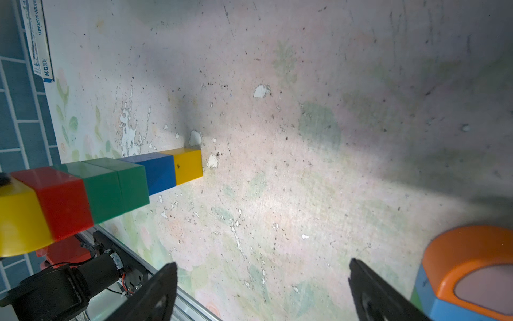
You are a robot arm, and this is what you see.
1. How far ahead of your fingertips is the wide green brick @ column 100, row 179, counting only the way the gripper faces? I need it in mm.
about 44 millimetres
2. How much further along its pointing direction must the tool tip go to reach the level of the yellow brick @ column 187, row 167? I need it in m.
about 0.120 metres
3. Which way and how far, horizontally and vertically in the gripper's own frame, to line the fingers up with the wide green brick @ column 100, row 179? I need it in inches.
left 4.3 inches, up 0.9 inches
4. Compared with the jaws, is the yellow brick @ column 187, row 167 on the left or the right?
left
